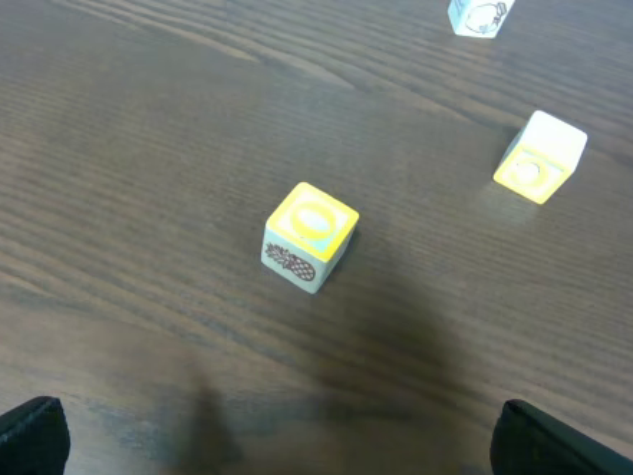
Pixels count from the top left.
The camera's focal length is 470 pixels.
Q1. In a frame centered on the cream cube @ 484,26 with image x pointing right, is the x coordinate of the block @ 312,221 positive or negative?
Options: negative | positive
A1. negative

Q2. If an editor dragged the two together until they overlapped, respecting occlusion by depth, which of the block @ 312,221 or the cream cube @ 484,26 would get covered?
Options: the cream cube | the block
A2. the cream cube

Q3. Moving straight from the camera at a steady speed, which of the cream cube @ 484,26 or the block @ 312,221 would be reached later?
Options: the cream cube | the block
A3. the cream cube

Q4. When shrinking the frame from the right edge only, which survives the crop longest, the cream cube @ 484,26 or the block @ 312,221?
Options: the block | the cream cube
A4. the block

